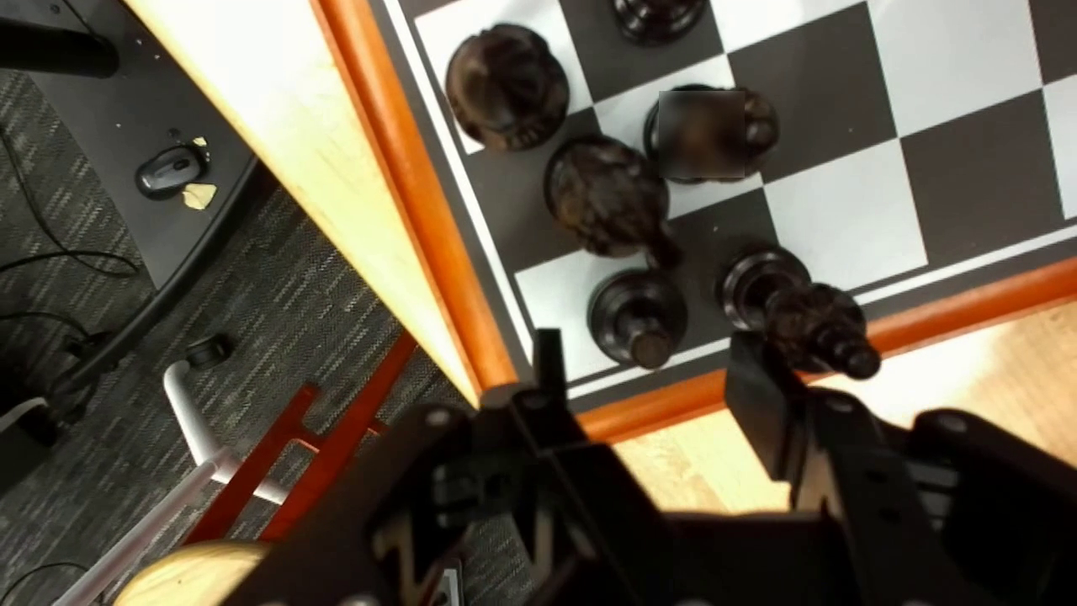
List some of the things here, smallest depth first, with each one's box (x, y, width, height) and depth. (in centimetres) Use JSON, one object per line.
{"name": "black chess piece", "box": [446, 24, 124, 127], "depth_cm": 10.6}
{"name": "black chess piece", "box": [643, 84, 137, 100], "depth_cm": 13.5}
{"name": "black chess piece", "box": [714, 242, 167, 137], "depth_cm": 17.7}
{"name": "black chess piece", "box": [587, 269, 100, 100], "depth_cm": 17.7}
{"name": "chessboard", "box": [369, 0, 708, 411], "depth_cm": 17.8}
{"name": "red wooden chair", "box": [183, 332, 233, 213], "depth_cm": 85.6}
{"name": "black computer mouse", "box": [135, 146, 71, 53], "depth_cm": 105.9}
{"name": "black desk", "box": [0, 0, 275, 391], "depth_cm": 106.1}

